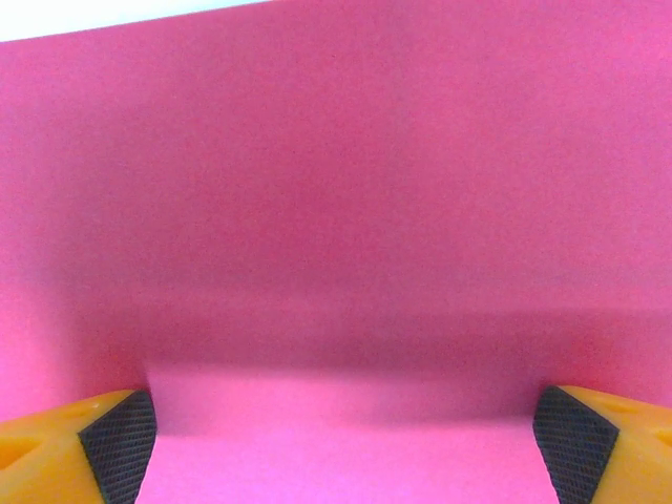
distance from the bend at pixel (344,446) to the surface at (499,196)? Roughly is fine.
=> roughly 7 centimeters
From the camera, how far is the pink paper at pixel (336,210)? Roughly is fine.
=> roughly 8 centimeters
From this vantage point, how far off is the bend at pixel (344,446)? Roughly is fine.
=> roughly 10 centimeters
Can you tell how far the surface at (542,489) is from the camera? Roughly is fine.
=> roughly 10 centimeters
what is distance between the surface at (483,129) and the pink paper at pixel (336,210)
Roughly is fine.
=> roughly 3 centimeters
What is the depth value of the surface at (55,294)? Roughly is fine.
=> roughly 9 centimeters
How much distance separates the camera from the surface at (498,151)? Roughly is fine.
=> roughly 8 centimeters
